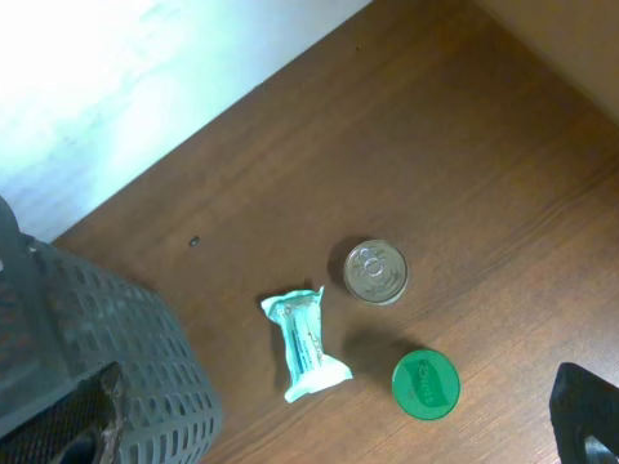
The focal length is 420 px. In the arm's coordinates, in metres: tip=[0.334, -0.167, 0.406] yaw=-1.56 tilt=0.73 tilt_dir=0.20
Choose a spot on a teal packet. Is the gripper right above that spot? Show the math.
Teal packet: at (317, 371)
Going straight down, the gripper lands at: (399, 360)
Gap right in the picture ≈ -0.091 m
Gap up in the picture ≈ -0.013 m
Picture right, in the arm's axes = (cos(yaw), sin(yaw)) = (cos(-1.56), sin(-1.56)) = (0.011, -1.000)
Picture up, in the arm's axes = (-sin(yaw), cos(yaw)) = (1.000, 0.011)
Move = gap right · picture right + gap up · picture up = -0.091 · (0.011, -1.000) + (-0.013) · (1.000, 0.011) = (-0.014, 0.091) m
New position = tip + move = (0.334, -0.167) + (-0.014, 0.091) = (0.320, -0.076) m
Distance to move = √((-0.014)² + 0.091²) = 0.092 m
Lined up (within 0.02 m)? 0.092 ≥ 0.02, so no
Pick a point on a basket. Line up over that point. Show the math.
Basket: at (40, 317)
Going straight down, the gripper lands at: (399, 360)
Gap right in the picture ≈ -0.230 m
Gap up in the picture ≈ 0.026 m
Picture right, in the arm's axes = (cos(yaw), sin(yaw)) = (cos(-1.56), sin(-1.56)) = (0.011, -1.000)
Picture up, in the arm's axes = (-sin(yaw), cos(yaw)) = (1.000, 0.011)
Move = gap right · picture right + gap up · picture up = -0.230 · (0.011, -1.000) + 0.026 · (1.000, 0.011) = (0.023, 0.230) m
New position = tip + move = (0.334, -0.167) + (0.023, 0.230) = (0.357, 0.063) m
Distance to move = √(0.023² + 0.230²) = 0.231 m
Lined up to begin with (within 0.02 m)? 0.231 ≥ 0.02, so no
